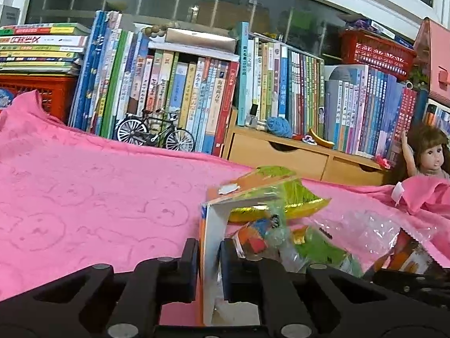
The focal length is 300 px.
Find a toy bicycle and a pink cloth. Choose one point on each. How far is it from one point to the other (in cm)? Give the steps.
Toy bicycle: pixel (156, 130), depth ~ 66.3 cm
Pink cloth: pixel (35, 202), depth ~ 32.9 cm
Offset across the image ~ 16.7 cm
Depth offset = 66.3 - 32.9 = 33.4 cm
Total distance = sqrt(offset across the image**2 + depth offset**2) = sqrt(16.7**2 + 33.4**2) = 37.3 cm
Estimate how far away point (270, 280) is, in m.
0.085
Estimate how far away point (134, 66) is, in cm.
62.3
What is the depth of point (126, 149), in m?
0.591
